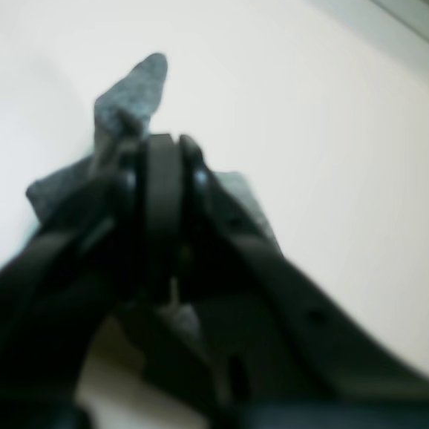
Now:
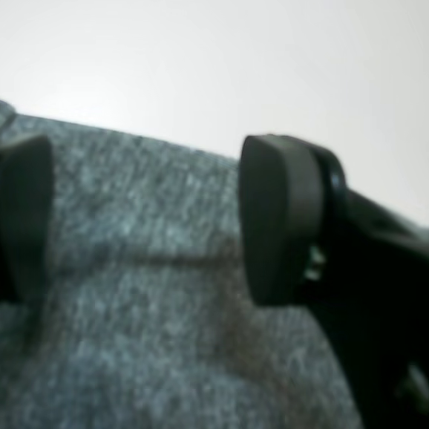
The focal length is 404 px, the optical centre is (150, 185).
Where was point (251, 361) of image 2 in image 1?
out of view
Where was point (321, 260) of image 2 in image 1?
on the gripper
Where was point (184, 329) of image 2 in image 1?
out of view
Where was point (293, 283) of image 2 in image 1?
on the gripper
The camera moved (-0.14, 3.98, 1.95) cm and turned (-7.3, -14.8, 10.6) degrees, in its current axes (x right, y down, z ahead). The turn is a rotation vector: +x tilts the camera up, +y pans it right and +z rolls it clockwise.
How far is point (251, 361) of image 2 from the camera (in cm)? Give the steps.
Match in image 1: out of view, so can't triangulate
Depth ≈ 12.6 cm
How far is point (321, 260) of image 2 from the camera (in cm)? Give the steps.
Match in image 1: it moves with the camera, so can't triangulate
Depth ≈ 8.0 cm
